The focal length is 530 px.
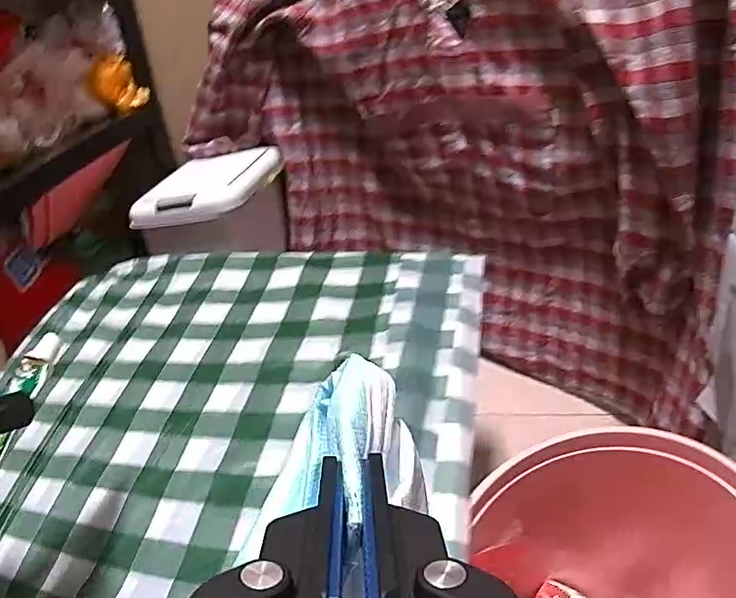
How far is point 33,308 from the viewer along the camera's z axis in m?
0.647

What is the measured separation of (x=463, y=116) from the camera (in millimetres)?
671

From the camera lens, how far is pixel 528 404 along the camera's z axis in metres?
0.761

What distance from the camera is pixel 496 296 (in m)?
0.799

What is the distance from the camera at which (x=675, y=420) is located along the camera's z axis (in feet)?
1.754

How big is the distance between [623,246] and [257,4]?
607 millimetres

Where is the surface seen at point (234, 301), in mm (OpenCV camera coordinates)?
(-131, 1, 506)

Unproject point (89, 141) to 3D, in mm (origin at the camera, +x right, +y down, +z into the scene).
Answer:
(-412, -245, 686)

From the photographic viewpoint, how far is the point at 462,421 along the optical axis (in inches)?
13.47

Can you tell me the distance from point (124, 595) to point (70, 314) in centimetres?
38.2

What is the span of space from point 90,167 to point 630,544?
33.81 inches

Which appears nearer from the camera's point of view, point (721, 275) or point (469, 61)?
point (721, 275)

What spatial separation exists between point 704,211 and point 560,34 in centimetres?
25.3

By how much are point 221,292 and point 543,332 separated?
1.554 ft

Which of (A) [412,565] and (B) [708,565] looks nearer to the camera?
(A) [412,565]

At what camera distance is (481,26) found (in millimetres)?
590

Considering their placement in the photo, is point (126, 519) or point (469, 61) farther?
point (469, 61)

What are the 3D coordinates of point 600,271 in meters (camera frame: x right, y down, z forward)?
(0.307, -0.041, 0.650)

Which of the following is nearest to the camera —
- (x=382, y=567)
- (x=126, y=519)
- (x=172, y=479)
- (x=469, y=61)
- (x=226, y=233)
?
(x=382, y=567)

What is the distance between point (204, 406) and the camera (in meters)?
0.382

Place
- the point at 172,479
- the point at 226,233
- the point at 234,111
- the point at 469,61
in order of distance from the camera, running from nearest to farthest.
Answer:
the point at 172,479, the point at 469,61, the point at 226,233, the point at 234,111

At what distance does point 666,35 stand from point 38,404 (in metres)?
0.651

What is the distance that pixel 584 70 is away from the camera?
18.98 inches
